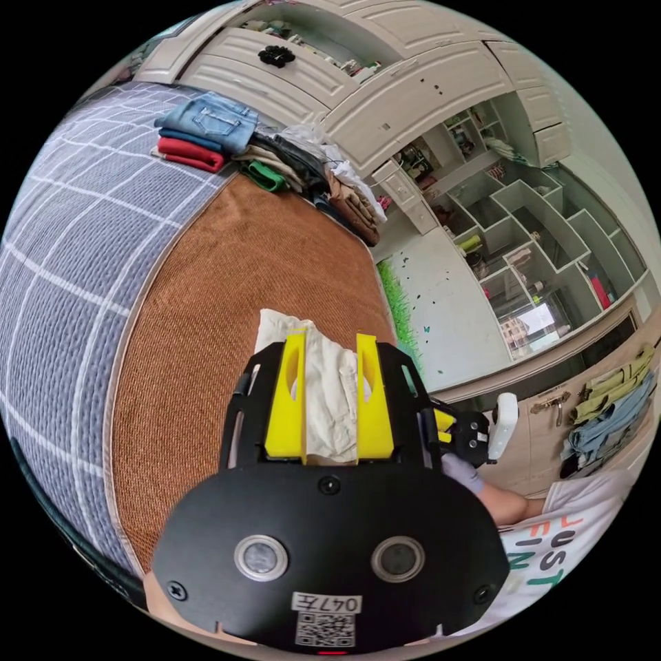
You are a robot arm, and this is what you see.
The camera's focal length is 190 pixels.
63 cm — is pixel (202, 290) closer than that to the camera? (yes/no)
yes
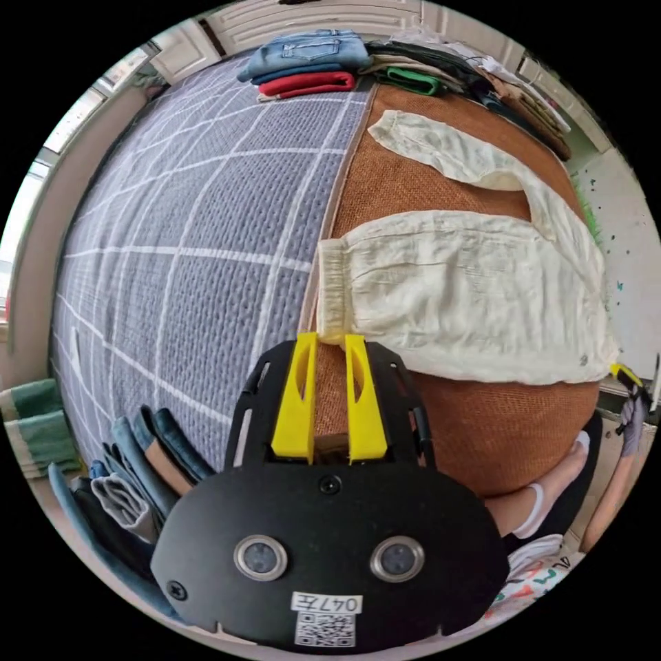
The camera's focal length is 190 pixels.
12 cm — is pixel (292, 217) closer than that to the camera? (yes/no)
no
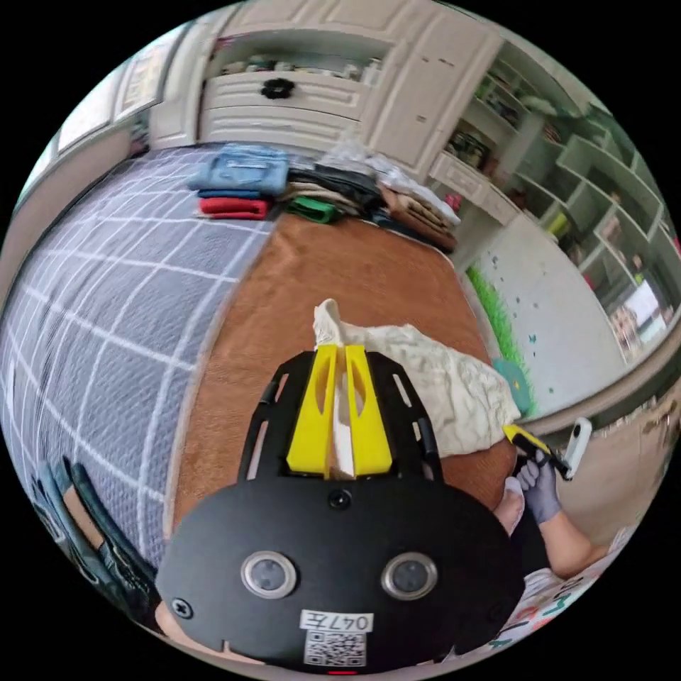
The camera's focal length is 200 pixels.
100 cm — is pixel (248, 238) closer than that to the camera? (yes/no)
yes
